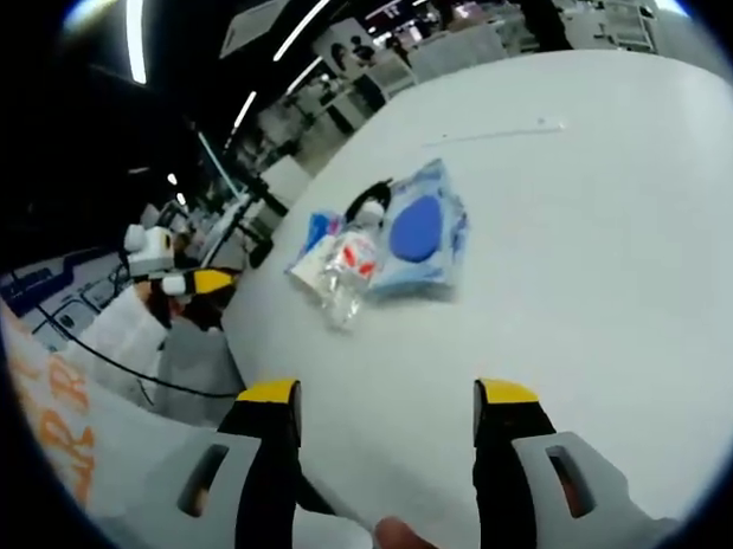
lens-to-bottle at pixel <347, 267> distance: 11.7 inches
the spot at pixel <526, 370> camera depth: 6.0 inches
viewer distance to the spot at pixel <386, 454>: 7.2 inches
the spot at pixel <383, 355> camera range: 9.9 inches
